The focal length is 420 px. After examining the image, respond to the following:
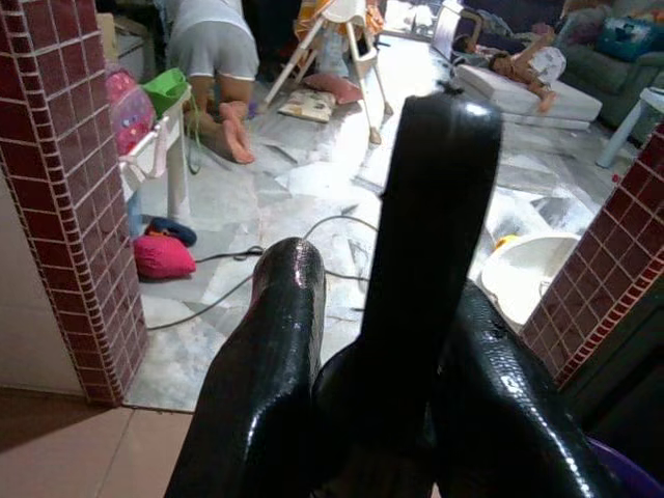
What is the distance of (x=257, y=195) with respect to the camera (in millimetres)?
1584

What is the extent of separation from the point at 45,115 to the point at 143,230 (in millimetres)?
826

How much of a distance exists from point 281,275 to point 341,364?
2.3 centimetres

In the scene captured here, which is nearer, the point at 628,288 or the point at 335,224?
the point at 628,288

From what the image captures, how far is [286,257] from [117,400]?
94.4 centimetres

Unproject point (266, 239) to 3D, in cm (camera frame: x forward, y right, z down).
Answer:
(138.9, -22.2, -2.5)

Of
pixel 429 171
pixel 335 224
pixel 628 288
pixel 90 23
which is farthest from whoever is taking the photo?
pixel 335 224

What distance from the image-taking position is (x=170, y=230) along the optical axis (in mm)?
1266

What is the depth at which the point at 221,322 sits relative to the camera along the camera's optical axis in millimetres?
1091

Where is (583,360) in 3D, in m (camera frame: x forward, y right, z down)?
(0.823, 0.491, 0.224)

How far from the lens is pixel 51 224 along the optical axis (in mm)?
597

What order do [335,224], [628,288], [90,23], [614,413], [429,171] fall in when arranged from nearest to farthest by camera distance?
1. [429,171]
2. [90,23]
3. [628,288]
4. [614,413]
5. [335,224]

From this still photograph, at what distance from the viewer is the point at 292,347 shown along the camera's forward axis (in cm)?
6.2

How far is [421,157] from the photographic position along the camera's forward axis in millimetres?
58

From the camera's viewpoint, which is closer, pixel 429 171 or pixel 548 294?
pixel 429 171

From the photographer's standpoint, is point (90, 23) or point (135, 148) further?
point (135, 148)

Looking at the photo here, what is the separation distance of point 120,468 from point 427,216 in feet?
3.079

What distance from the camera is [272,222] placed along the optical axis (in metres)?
1.469

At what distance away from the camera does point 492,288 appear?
1236 millimetres

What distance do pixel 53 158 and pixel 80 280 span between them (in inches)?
8.26

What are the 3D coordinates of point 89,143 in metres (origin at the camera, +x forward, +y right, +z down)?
(0.611, -0.353, -0.149)

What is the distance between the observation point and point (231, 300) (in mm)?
1155
